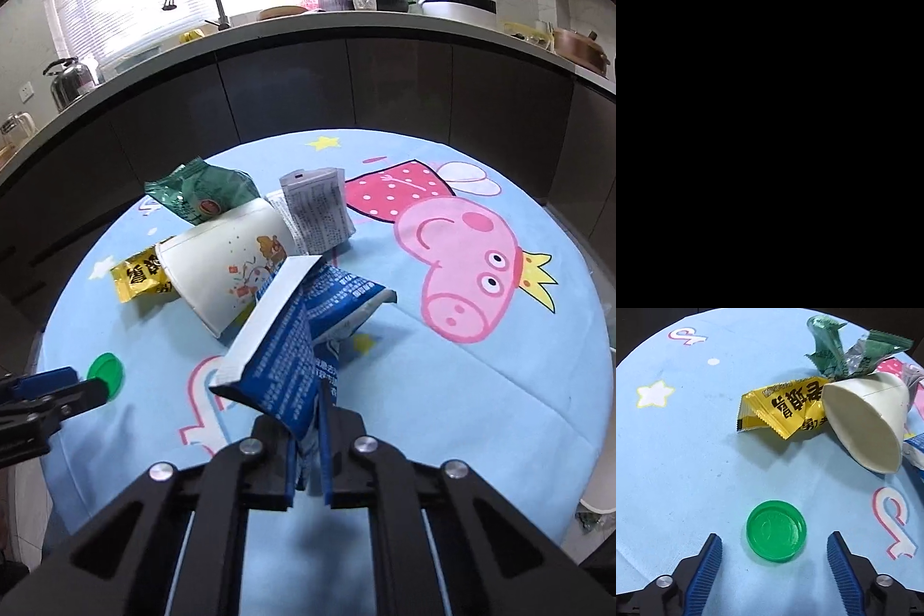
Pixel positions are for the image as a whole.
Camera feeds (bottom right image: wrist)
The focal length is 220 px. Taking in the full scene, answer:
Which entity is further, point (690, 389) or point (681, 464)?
point (690, 389)

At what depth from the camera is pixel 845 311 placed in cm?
79.6

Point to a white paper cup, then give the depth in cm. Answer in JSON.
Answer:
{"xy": [866, 421], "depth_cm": 15.2}

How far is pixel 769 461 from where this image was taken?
0.542ft

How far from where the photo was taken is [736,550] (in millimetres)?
126

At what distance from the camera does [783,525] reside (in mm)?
133

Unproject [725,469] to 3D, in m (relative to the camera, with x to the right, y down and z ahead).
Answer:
(-0.031, 0.005, 0.155)

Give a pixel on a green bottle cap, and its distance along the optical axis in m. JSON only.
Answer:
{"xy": [775, 536], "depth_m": 0.129}

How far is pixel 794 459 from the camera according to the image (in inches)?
6.71

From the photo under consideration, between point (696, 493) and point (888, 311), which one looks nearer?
point (696, 493)

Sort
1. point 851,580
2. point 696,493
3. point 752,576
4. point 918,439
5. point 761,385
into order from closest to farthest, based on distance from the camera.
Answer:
point 851,580, point 752,576, point 696,493, point 918,439, point 761,385

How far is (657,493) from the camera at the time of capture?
13.4 cm

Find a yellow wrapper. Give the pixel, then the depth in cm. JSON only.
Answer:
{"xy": [782, 407], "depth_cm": 15.8}

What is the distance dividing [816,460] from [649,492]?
12.5cm

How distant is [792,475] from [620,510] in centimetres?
12.4

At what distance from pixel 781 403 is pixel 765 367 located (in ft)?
0.301

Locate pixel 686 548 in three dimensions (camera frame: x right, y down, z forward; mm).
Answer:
(-50, 51, 120)

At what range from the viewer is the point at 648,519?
0.407ft

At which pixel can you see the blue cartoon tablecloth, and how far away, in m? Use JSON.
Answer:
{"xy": [655, 465], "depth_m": 0.145}

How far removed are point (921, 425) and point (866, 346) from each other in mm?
155

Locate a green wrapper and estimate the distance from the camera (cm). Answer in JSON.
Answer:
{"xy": [837, 348], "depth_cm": 15.6}

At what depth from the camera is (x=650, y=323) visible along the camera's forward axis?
0.554 meters
